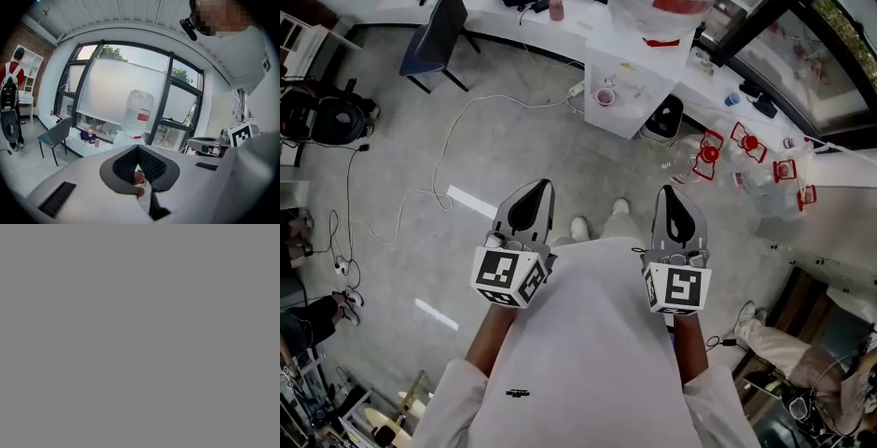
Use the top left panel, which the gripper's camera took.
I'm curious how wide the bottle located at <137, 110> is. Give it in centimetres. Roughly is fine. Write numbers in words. Twenty-three centimetres
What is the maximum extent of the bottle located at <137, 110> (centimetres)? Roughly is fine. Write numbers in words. Forty-two centimetres
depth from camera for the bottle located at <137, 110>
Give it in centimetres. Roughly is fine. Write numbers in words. Fifty-four centimetres
